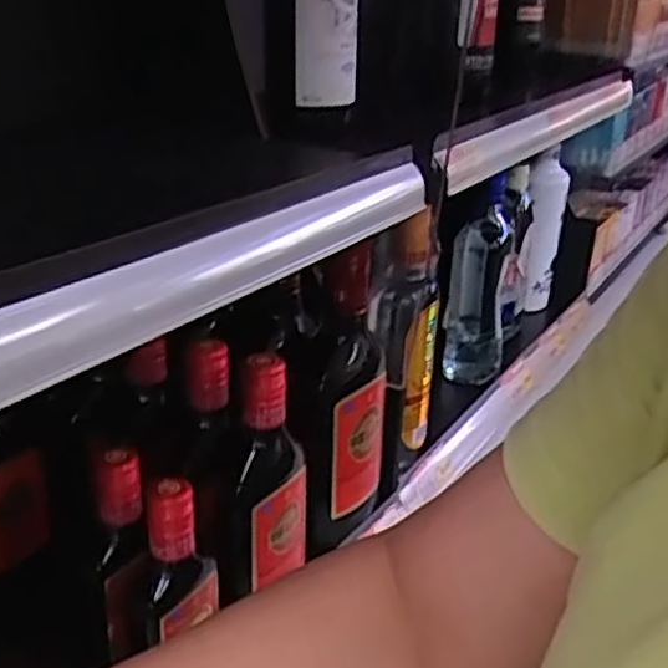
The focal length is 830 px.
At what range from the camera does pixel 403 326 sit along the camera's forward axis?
0.686 m

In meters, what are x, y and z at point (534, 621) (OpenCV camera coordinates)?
(0.081, 0.117, 0.335)

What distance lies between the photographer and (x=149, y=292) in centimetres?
37.4

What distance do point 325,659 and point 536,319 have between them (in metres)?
0.892

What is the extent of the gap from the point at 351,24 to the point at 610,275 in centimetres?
78.2

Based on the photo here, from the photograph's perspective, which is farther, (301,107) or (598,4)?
(598,4)

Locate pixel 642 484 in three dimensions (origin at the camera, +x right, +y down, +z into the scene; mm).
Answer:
(90, 44, 241)

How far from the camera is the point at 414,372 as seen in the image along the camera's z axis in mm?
710

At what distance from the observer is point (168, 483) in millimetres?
463

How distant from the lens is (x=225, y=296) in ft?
1.305

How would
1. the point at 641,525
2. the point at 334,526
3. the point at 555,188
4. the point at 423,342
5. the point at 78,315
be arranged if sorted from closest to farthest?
the point at 641,525 → the point at 78,315 → the point at 334,526 → the point at 423,342 → the point at 555,188

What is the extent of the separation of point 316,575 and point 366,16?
50.8 centimetres

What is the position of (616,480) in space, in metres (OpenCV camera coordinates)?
(0.091, 0.047, 0.266)

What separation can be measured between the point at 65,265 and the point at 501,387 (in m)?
0.681

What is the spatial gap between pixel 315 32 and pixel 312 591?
46.2 cm

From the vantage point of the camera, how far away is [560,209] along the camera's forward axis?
3.703 ft

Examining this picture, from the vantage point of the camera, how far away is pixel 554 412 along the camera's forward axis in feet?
0.988

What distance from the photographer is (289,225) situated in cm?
46.4

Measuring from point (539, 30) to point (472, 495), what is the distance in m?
0.905

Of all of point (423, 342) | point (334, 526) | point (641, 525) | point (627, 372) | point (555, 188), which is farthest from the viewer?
point (555, 188)

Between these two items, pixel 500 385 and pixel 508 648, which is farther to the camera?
pixel 500 385

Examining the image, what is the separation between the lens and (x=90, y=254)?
0.330 metres

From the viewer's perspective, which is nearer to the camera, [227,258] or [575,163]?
[227,258]
